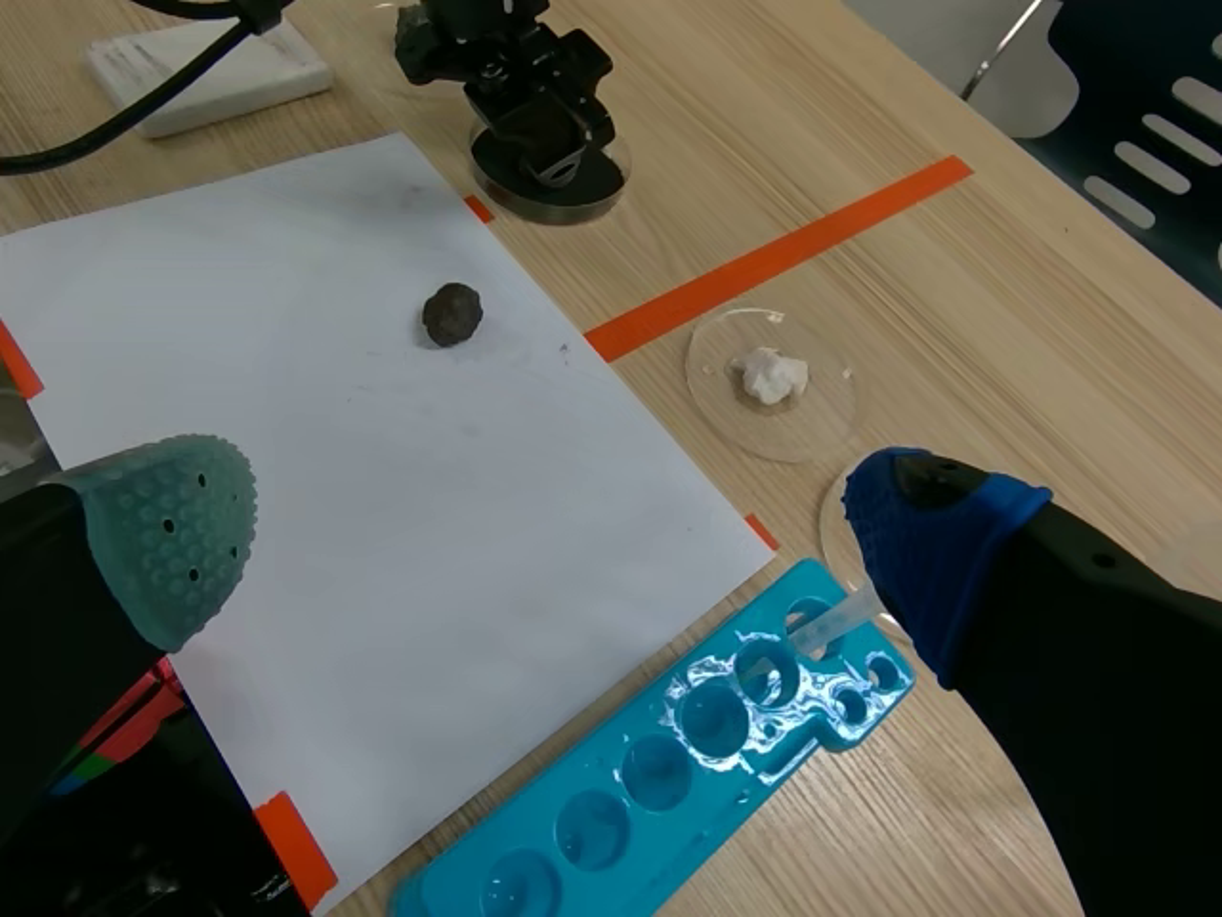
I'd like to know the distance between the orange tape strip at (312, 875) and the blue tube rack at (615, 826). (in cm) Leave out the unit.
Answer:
10.6
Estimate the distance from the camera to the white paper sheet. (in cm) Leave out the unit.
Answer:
29.8
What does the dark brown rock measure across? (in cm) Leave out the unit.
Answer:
2.9
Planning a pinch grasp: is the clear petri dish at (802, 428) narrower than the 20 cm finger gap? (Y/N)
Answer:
Y
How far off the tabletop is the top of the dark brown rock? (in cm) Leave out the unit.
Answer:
2.0
